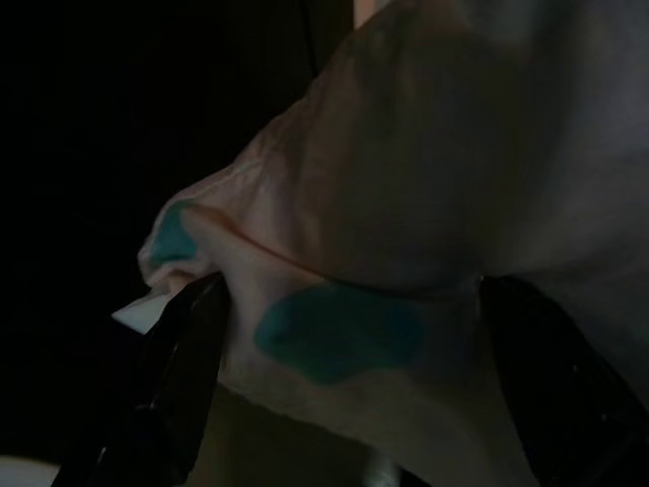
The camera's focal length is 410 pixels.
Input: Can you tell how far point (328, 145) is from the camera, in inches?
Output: 4.2
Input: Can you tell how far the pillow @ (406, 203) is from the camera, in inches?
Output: 3.8
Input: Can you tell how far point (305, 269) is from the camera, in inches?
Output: 4.4
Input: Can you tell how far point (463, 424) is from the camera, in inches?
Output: 4.1
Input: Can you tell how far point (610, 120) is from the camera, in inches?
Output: 3.0
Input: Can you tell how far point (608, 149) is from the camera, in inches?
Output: 3.1
